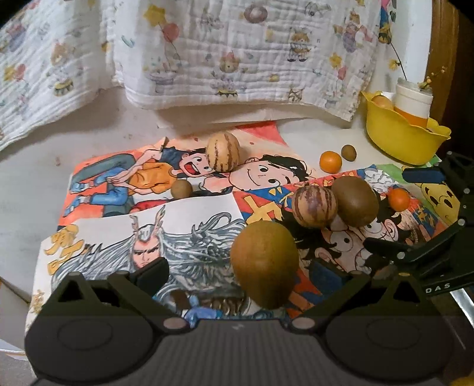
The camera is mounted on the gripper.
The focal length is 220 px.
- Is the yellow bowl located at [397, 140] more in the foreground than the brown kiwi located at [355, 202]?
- Nope
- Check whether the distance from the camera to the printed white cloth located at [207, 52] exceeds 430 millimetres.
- Nope
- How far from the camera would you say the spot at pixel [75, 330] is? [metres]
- Somewhere near 0.043 metres.
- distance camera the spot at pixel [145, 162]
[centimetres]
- Close to 32.1 centimetres.
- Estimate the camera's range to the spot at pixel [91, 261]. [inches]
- 7.2 inches, roughly.
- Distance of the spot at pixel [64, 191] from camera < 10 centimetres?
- Nope
